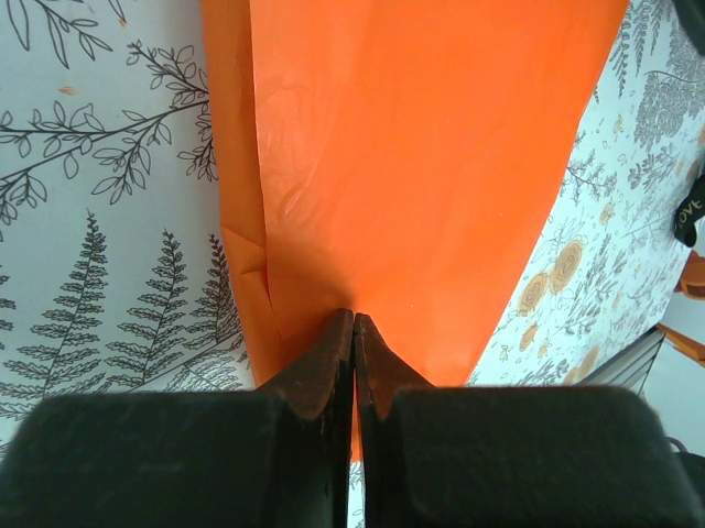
Is the paper at (419, 165) nearer the camera than the surface at (63, 84) is? (yes/no)
Answer: no
the depth at the surface at (512, 139)?
Answer: 18.7cm
What's the range from the camera to the surface at (147, 408)?
Answer: 3.3cm
Give me the range from the camera to the surface at (539, 70).
Answer: 18.2cm
Give the 3D distance separating the surface at (551, 129) and the paper at (419, 165).
Answer: 9.2cm
How far away does the surface at (551, 129) sit from the point where this was shot?
Answer: 20.5cm
Depth to the surface at (675, 256), please.
Answer: 50.4cm
